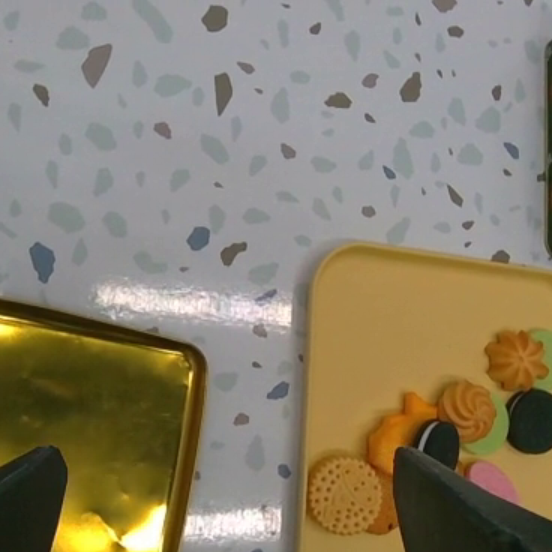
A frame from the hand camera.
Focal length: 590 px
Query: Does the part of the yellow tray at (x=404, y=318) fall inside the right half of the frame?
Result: Yes.
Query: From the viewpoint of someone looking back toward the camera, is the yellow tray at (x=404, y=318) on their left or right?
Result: Left.
